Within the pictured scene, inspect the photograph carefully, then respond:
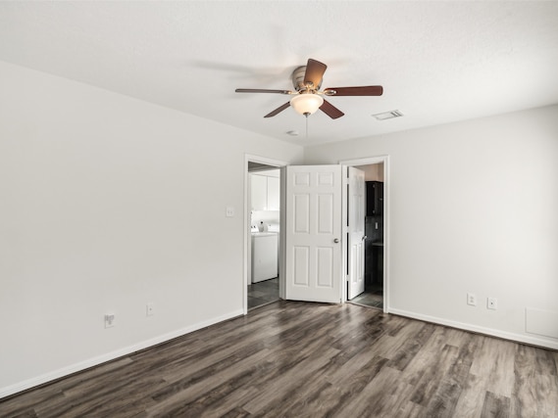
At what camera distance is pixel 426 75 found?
235 centimetres

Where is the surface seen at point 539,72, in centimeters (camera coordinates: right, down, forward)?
(197, -103, 227)

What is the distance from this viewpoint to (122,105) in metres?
2.83

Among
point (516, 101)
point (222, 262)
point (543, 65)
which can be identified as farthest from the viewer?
point (222, 262)

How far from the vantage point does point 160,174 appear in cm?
310

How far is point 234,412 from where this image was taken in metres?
2.04

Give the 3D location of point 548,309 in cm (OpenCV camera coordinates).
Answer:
(262, 98, 292)

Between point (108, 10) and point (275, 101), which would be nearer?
point (108, 10)

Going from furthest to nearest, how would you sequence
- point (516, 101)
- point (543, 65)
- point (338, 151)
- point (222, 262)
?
point (338, 151) > point (222, 262) > point (516, 101) > point (543, 65)

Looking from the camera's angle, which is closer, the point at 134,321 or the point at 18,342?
the point at 18,342

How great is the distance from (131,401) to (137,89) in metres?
2.46

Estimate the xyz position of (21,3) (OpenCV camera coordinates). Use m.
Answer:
(-1.33, -1.06, 1.62)

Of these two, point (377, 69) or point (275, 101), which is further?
point (275, 101)

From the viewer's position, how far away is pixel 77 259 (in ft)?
8.40

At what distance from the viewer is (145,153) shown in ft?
9.85

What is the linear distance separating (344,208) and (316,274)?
40.9 inches

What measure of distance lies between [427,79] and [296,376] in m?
2.59

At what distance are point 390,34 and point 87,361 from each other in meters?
3.33

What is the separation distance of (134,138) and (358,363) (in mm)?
2883

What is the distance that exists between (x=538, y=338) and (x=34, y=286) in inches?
177

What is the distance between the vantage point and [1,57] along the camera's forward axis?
217cm

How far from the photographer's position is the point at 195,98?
9.47ft

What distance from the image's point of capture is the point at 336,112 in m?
2.47
